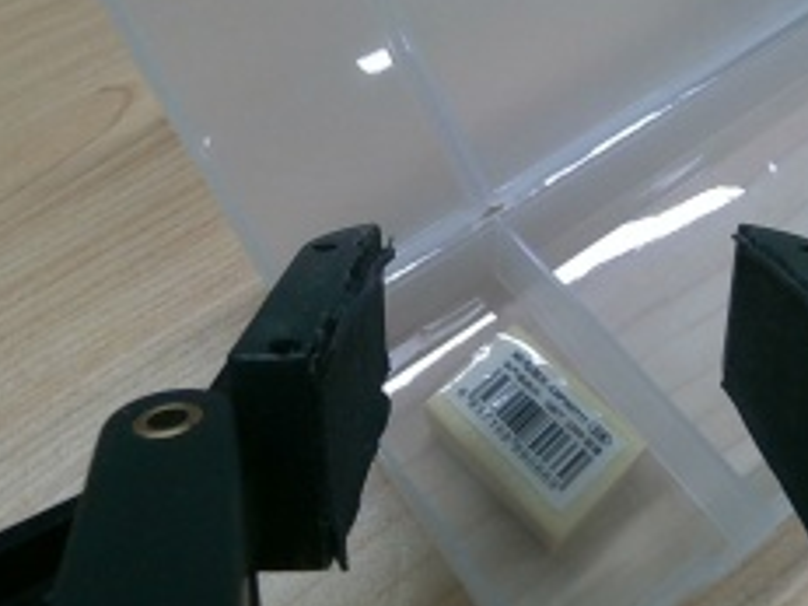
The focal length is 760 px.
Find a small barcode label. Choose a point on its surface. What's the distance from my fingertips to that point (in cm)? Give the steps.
Where the fingertips would meet: at (547, 292), depth ≈ 11.4 cm
Small barcode label: at (512, 390), depth ≈ 13.3 cm
Ahead = object depth − fingertip depth = 13.3 − 11.4 = 1.9 cm
Right of the fingertips ≈ -0.4 cm
Down from the fingertips ≈ 1.8 cm
Straight-line distance = √(ahead² + right² + down²) = √(1.9² + (-0.4)² + 1.8²) = 2.6 cm
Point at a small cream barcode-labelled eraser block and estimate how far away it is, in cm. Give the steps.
Pixel: (536, 436)
Edge pixels: (471, 368), (599, 497)
Size in pixels = √((599 − 471)² + (497 − 368)²) = 182 px
Actual size ≈ 3.1 cm
Distance = focal length × actual size ÷ size in pixels = 760 × 3.1 ÷ 182 = 12.9 cm
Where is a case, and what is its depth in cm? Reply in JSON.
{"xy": [557, 43], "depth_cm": 14.9}
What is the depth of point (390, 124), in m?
0.13
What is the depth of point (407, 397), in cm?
14.5
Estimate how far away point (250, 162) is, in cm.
12.4
